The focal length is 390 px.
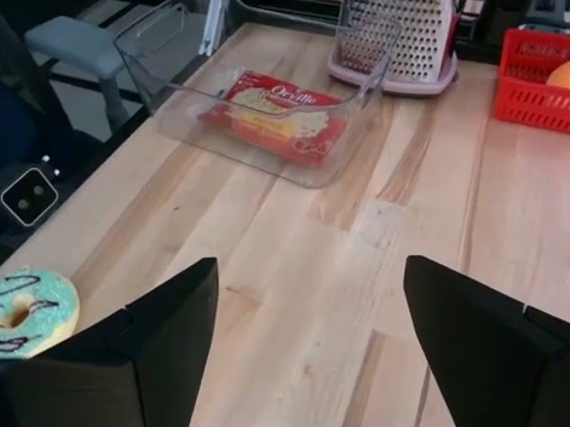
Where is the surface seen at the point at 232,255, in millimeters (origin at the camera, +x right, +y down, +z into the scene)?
(-46, 37, 347)

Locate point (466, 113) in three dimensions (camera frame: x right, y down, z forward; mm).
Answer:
(211, -117, 457)

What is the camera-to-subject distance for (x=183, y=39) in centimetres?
51.2

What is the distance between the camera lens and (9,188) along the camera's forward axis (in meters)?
0.340

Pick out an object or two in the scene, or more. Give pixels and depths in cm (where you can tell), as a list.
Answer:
- clear tray (260, 111)
- blue-iced donut (17, 313): 29.4 cm
- grater (401, 40): 43.9 cm

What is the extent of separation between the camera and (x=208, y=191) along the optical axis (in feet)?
1.292

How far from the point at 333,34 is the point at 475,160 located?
29.5 cm

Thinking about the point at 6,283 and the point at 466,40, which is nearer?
the point at 6,283

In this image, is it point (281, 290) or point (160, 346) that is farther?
point (281, 290)

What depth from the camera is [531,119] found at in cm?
42.8

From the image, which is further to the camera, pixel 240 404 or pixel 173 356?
pixel 240 404

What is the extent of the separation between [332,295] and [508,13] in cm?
41.9

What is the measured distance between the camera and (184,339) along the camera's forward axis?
0.078 metres

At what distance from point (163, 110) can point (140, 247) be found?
15.0cm

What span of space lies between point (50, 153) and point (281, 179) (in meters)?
0.244

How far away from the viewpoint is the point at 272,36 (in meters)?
0.586

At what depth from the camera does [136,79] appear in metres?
0.404

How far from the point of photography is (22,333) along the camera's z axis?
0.918 feet
